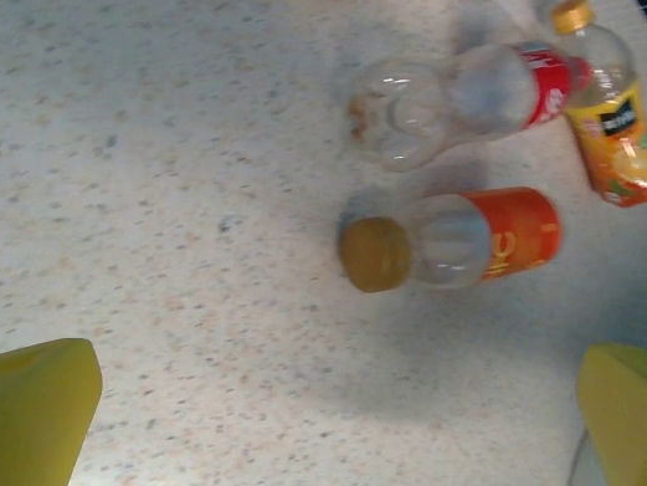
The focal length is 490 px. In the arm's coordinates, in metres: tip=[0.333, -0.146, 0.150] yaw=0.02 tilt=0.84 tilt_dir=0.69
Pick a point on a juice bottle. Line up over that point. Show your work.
Juice bottle: pixel (624, 160)
Where the gripper would land: (114, 273)
Error right in the picture ≈ 0.421 m
Error up in the picture ≈ 0.064 m
Picture right, in the arm's axes = (cos(yaw), sin(yaw)) = (cos(0.02), sin(0.02)) = (1.000, 0.020)
Picture up, in the arm's axes = (-sin(yaw), cos(yaw)) = (-0.020, 1.000)
Move = error right * picture right + error up * picture up = 0.421 * (1.000, 0.020) + 0.064 * (-0.020, 1.000) = (0.420, 0.072) m
Goal = tip + move = (0.333, -0.146) + (0.420, 0.072) = (0.753, -0.074) m
Length of the move = sqrt(0.420^2 + 0.072^2) = 0.426 m
Already lined up (within 0.02 m)? 0.426 >= 0.02, so no
